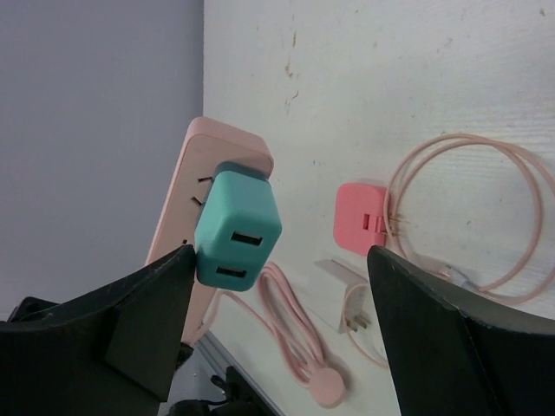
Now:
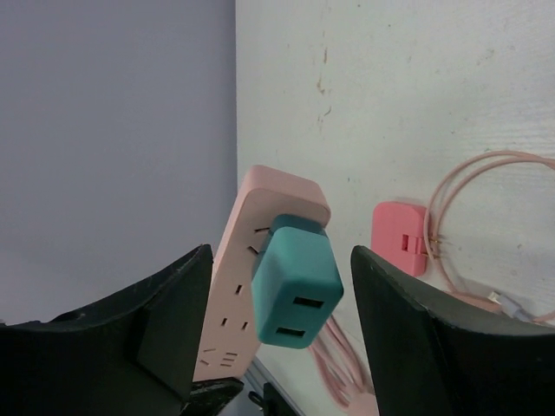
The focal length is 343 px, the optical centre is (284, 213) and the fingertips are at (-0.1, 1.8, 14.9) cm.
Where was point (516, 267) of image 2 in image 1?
[465, 242]
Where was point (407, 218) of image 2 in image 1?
[368, 198]
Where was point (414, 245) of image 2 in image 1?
[375, 224]
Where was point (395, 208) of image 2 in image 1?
[357, 189]
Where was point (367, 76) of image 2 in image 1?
[334, 61]
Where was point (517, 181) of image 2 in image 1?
[468, 162]
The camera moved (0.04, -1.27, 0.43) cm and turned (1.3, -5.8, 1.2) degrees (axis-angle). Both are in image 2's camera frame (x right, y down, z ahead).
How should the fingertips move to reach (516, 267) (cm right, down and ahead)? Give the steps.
In image 1: (465, 242)
Lens distortion: small
Corrected for the turn = (465, 242) rotated by (-1.3, 5.8, -1.2) degrees = (513, 247)
Shift in y = 247 - 267 = -20 px
Pixels from centre = 247 - 213 = 34 px
Depth = (focal length * move down - pixels from centre * move ahead) / shift = (343 * (-1.27) - 34 * 0.43) / (-20) = (-435.61 - 14.62) / (-20) = -450.23 / (-20) = 22.5 cm
Right of the camera ≈ 15.4 cm
Down from the camera ≈ 3.6 cm
Offset = (right, down, depth) - fingertips = (15.4, 3.6, 22.5) - (-0.1, 1.8, 14.9) = (15.5, 1.8, 7.6) cm
Would closing now pinch that exact spot? no
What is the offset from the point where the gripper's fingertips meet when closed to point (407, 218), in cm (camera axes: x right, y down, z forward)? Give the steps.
In image 1: (368, 198)
Lens distortion: small
Corrected for the turn = (368, 198) rotated by (-1.3, 5.8, -1.2) degrees = (406, 203)
Shift in y = 203 - 218 = -15 px
Pixels from centre = 203 - 213 = -10 px
Depth = (focal length * move down - pixels from centre * move ahead) / shift = (343 * (-1.27) - (-10) * 0.43) / (-15) = (-435.61 - (-4.3)) / (-15) = -431.31 / (-15) = 28.8 cm
Right of the camera = (x - centre x) * depth / focal length = (407 - 284) * 28.8 / 343 = 10.3 cm
Down from the camera = (y - centre y) * depth / focal length = (218 - 213) * 28.8 / 343 = 0.4 cm
Offset = (right, down, depth) - fingertips = (10.3, 0.4, 28.8) - (-0.1, 1.8, 14.9) = (10.4, -1.4, 13.9) cm
Would closing now pinch that exact spot? no
